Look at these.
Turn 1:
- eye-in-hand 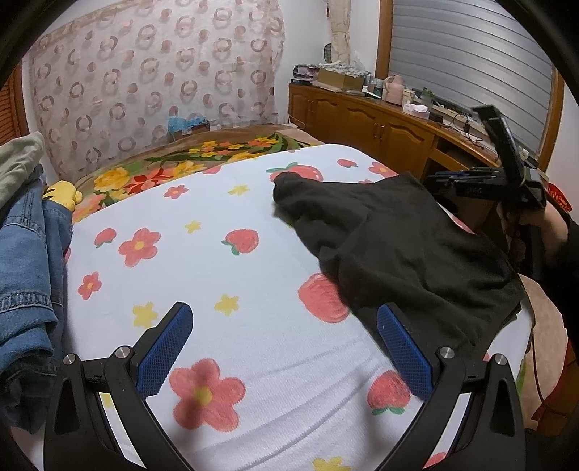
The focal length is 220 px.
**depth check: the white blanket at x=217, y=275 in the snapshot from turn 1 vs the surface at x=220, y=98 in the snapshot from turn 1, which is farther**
The surface at x=220, y=98 in the snapshot from turn 1 is the farther one.

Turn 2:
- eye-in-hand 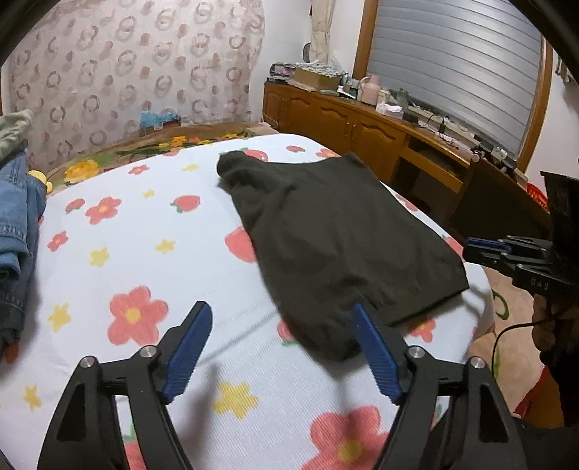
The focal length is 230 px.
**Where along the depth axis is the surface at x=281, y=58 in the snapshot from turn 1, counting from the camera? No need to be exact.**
That's 143cm.

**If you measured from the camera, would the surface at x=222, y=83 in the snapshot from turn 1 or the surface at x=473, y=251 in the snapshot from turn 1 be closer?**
Should be the surface at x=473, y=251 in the snapshot from turn 1.

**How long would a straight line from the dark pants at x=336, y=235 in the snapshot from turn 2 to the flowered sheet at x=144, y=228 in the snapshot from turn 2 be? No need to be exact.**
Approximately 18cm.

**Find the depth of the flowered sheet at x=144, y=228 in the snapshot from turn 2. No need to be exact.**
Roughly 20cm.

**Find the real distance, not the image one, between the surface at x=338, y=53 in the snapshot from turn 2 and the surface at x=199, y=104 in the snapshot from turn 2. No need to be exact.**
Best guess: 122cm.

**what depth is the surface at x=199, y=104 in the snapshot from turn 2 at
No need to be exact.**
The camera is 156cm from the surface at x=199, y=104 in the snapshot from turn 2.

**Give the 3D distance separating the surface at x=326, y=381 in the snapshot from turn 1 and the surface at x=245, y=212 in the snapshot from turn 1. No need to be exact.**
roughly 18cm

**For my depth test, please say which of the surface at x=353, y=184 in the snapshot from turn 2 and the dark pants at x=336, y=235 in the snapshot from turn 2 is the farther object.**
I think the surface at x=353, y=184 in the snapshot from turn 2.

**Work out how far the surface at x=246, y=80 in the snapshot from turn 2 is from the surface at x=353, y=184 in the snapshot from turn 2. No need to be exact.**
186cm or so.

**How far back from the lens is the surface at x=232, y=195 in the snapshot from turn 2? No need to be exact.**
The camera is 25cm from the surface at x=232, y=195 in the snapshot from turn 2.

